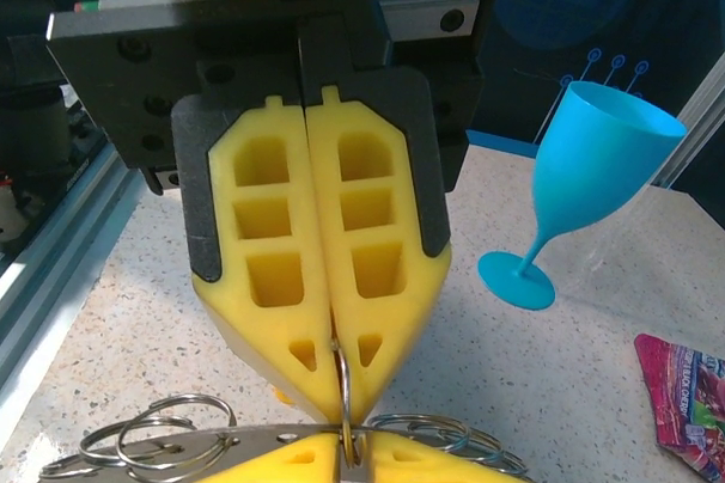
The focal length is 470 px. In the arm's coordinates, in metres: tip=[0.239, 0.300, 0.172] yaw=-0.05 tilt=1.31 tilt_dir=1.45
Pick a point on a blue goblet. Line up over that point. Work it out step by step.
Blue goblet: at (609, 139)
Where the gripper would land: (353, 456)
Error right in the picture ≈ 0.172 m
Error up in the picture ≈ 0.237 m
Picture right, in the arm's axes = (cos(yaw), sin(yaw)) = (cos(-0.05), sin(-0.05)) = (0.999, -0.050)
Picture up, in the arm's axes = (-sin(yaw), cos(yaw)) = (0.050, 0.999)
Move = error right × picture right + error up × picture up = 0.172 × (0.999, -0.050) + 0.237 × (0.050, 0.999) = (0.184, 0.228) m
Target = tip + move = (0.239, 0.300) + (0.184, 0.228) = (0.423, 0.528) m
Length of the move = √(0.184² + 0.228²) = 0.293 m
Lined up to begin with (within 0.02 m)? 0.293 ≥ 0.02, so no
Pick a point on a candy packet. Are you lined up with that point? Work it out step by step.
Candy packet: at (686, 379)
Where the gripper would land: (353, 456)
Error right in the picture ≈ 0.289 m
Error up in the picture ≈ 0.162 m
Picture right, in the arm's axes = (cos(yaw), sin(yaw)) = (cos(-0.05), sin(-0.05)) = (0.999, -0.050)
Picture up, in the arm's axes = (-sin(yaw), cos(yaw)) = (0.050, 0.999)
Move = error right × picture right + error up × picture up = 0.289 × (0.999, -0.050) + 0.162 × (0.050, 0.999) = (0.297, 0.147) m
Target = tip + move = (0.239, 0.300) + (0.297, 0.147) = (0.536, 0.447) m
Length of the move = √(0.297² + 0.147²) = 0.331 m
Lined up (within 0.02 m)? 0.331 ≥ 0.02, so no
